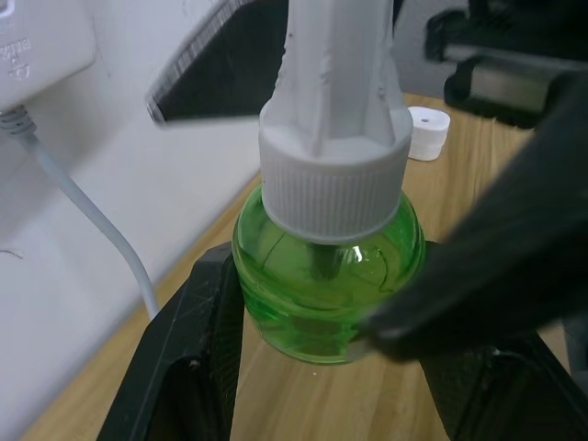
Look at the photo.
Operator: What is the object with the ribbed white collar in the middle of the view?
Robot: It is a bottle containing green liquid.
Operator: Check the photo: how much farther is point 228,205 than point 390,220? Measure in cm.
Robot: ~31.8 cm
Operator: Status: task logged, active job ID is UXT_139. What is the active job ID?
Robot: The active job ID is UXT_139.
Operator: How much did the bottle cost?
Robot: I can't tell the bottle's price from the photo.
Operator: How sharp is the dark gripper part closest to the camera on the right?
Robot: Blurry and out of focus.
